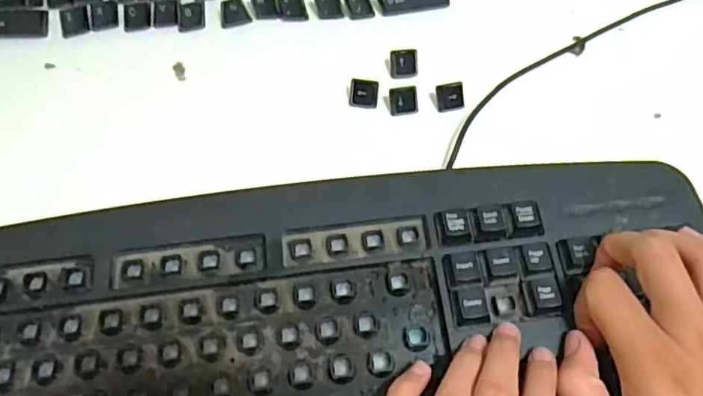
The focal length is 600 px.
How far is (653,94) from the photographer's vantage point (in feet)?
1.25

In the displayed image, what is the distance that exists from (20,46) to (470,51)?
29.7 centimetres

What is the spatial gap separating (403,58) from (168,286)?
0.634 feet

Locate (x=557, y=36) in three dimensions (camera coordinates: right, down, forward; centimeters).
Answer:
(14.3, -11.2, 40.3)

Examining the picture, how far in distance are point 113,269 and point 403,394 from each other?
159mm

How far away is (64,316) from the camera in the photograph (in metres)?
0.31

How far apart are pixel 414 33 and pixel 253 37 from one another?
0.360 ft

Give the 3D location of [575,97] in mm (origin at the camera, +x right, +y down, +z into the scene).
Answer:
(145, -65, 378)

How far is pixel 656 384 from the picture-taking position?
0.824ft

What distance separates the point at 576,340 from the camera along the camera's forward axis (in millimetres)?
282

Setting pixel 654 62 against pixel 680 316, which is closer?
pixel 680 316

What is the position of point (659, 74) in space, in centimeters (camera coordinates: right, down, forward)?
(20.8, -8.3, 38.7)

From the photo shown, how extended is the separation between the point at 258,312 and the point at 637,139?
247mm

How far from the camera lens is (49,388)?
29.7 centimetres

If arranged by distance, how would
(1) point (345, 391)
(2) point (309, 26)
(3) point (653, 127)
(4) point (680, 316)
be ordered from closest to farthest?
(4) point (680, 316), (1) point (345, 391), (3) point (653, 127), (2) point (309, 26)

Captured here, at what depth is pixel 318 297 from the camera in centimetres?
31.3

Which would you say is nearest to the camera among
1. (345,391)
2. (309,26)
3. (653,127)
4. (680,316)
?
(680,316)

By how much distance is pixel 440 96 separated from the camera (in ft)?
1.22

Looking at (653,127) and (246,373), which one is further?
(653,127)

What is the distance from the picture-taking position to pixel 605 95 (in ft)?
1.25

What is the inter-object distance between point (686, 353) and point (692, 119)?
0.19m

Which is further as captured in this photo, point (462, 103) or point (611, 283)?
point (462, 103)

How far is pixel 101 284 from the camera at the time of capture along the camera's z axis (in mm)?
314
